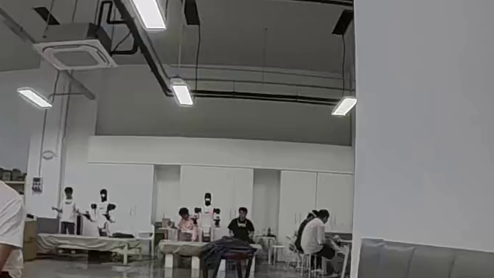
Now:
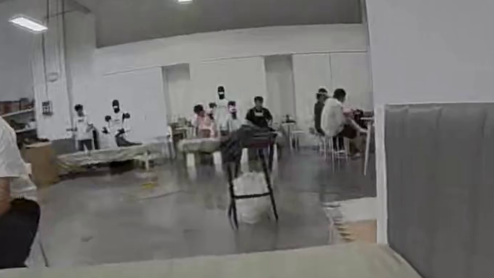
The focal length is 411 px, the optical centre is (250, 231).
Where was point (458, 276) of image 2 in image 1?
out of view
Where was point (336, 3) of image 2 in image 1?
[329, 124]
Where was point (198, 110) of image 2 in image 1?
[183, 212]
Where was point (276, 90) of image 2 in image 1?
[261, 203]
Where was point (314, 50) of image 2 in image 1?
[302, 168]
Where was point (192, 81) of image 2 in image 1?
[181, 183]
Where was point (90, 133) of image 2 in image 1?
[74, 218]
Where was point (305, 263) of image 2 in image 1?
out of view
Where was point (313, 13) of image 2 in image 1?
[305, 131]
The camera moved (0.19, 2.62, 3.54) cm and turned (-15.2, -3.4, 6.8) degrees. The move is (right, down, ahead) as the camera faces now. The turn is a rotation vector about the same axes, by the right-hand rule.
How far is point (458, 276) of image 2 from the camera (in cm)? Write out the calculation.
Match in image 1: out of view, so can't triangulate
Depth ≈ 69.8 cm
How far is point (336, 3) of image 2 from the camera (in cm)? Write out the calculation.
Match in image 1: (329, 124)
Lens distortion: too large to triangulate
Depth ≈ 746.8 cm
